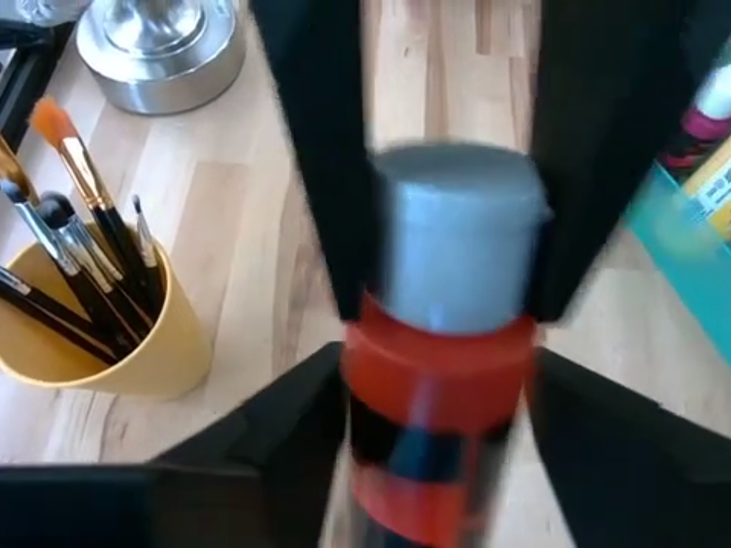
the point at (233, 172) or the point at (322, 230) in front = the point at (322, 230)
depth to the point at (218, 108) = 41.0 cm
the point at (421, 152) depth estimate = 7.4 cm
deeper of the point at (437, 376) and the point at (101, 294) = the point at (101, 294)
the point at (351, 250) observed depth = 6.7 cm
